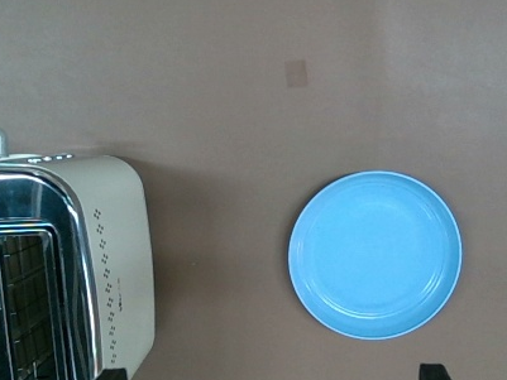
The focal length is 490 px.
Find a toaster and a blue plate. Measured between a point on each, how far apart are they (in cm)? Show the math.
Toaster: pixel (53, 225), depth ≈ 38.3 cm
Blue plate: pixel (376, 243), depth ≈ 57.2 cm
Difference across the image ≈ 28.1 cm
Depth difference = 57.2 - 38.3 = 18.9 cm
Distance = √(difference across the image² + depth difference²) = √(28.1² + 18.9²) = 33.9 cm
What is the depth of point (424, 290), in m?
0.578
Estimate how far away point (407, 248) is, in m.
0.573
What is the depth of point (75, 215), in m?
0.385
